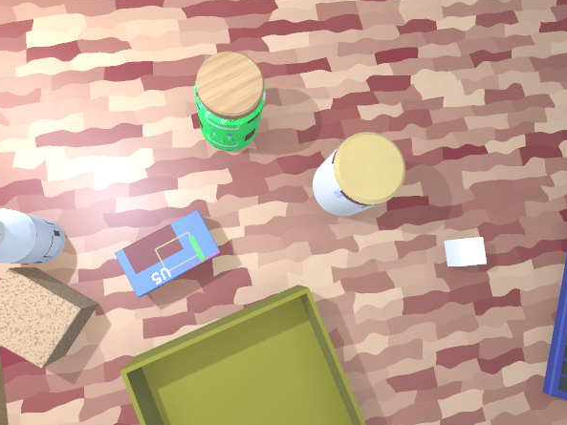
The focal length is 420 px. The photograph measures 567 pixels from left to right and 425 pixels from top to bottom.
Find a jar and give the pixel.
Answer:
[229,99]

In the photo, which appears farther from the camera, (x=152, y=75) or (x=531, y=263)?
(x=531, y=263)

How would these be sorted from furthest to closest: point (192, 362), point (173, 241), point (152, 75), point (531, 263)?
1. point (531, 263)
2. point (152, 75)
3. point (192, 362)
4. point (173, 241)

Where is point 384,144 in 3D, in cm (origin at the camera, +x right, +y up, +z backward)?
(10.1, 6.8, -42.3)

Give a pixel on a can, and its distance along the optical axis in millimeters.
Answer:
(359, 175), 415 millimeters

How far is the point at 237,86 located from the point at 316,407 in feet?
1.19

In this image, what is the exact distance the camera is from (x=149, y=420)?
1.374ft

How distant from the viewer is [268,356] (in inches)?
19.12

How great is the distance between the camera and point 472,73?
1.874 ft

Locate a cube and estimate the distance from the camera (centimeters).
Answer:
(465, 251), 50.4 centimeters

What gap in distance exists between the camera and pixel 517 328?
53.5 centimetres

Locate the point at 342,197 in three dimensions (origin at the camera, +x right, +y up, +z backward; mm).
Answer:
(60, 16, -429)

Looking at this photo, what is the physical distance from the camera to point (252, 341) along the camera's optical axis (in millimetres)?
485

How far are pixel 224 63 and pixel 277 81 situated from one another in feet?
0.47

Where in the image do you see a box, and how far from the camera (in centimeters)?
[167,253], 43.9 centimeters

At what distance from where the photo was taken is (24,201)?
472 mm

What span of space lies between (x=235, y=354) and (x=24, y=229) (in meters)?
0.25

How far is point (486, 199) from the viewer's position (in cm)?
55.1

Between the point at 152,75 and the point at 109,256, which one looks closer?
the point at 109,256

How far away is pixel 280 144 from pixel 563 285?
403mm

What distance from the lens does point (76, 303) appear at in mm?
419
